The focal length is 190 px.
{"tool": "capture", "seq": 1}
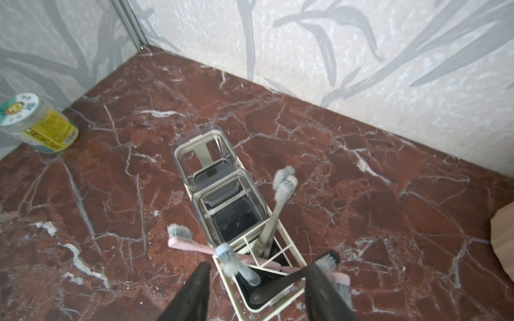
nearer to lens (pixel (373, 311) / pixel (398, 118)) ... Pixel (373, 311).
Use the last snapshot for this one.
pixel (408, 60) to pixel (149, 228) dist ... 20 in.
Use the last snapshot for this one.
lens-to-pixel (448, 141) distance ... 15 in.
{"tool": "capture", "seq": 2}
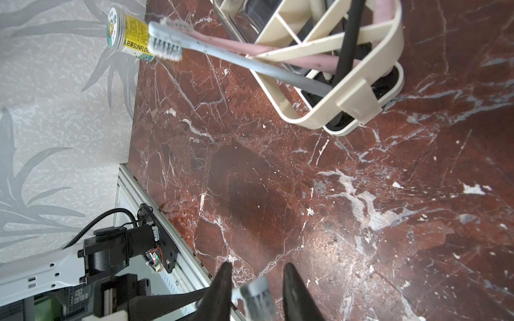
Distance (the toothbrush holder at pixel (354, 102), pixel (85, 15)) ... 27 in.
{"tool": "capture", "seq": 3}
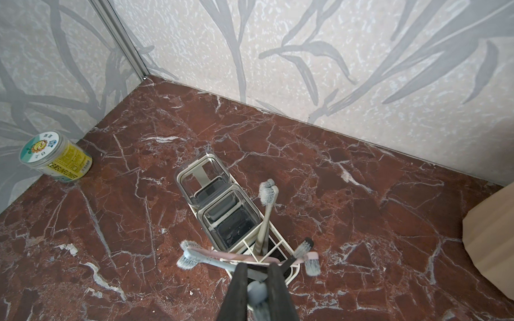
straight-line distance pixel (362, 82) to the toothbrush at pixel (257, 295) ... 16 in.
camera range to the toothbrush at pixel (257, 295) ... 3 in.
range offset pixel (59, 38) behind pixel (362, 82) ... 3 in.
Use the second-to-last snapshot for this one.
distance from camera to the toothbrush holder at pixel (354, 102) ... 5 in.
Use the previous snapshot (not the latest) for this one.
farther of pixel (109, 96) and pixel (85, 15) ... Pixel (109, 96).
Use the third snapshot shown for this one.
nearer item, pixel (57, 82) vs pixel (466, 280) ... Pixel (466, 280).
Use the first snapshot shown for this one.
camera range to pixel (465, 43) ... 11 in.
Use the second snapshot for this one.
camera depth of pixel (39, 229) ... 23 in.
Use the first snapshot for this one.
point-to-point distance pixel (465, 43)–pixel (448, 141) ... 7 in.
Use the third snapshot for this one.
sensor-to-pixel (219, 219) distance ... 14 in.
